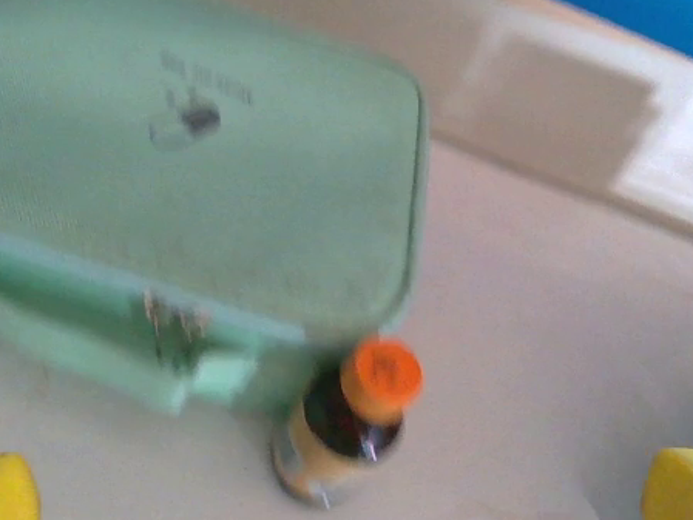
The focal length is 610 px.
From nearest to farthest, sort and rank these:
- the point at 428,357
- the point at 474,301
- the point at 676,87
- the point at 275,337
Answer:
the point at 275,337
the point at 428,357
the point at 474,301
the point at 676,87

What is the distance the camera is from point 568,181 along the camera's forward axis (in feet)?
1.803

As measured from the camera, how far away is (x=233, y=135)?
0.304m

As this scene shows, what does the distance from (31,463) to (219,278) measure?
120mm

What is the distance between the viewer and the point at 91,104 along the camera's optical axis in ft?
0.923

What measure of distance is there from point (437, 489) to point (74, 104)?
10.38 inches

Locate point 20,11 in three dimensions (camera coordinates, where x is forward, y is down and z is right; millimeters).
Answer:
(300, -126, -166)

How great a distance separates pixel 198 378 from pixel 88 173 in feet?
0.326

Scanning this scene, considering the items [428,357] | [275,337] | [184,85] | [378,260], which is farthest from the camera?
[428,357]

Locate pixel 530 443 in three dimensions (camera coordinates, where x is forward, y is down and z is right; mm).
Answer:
(357, 107, 107)

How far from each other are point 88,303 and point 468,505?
21.6 centimetres

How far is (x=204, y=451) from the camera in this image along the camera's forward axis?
0.950 feet

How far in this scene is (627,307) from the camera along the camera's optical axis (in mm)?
464

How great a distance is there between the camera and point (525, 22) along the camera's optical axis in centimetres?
45.5

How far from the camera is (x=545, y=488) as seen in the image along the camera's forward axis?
0.342 metres

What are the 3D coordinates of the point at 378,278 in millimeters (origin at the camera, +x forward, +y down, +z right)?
(273, 8, 14)

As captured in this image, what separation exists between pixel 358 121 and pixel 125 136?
0.127 metres

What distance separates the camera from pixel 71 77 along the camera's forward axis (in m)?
0.287

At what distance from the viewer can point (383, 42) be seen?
480 millimetres

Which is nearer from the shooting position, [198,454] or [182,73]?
[198,454]

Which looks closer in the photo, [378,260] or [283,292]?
[283,292]

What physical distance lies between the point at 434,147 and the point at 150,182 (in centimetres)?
29.4

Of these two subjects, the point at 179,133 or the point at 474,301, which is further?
the point at 474,301
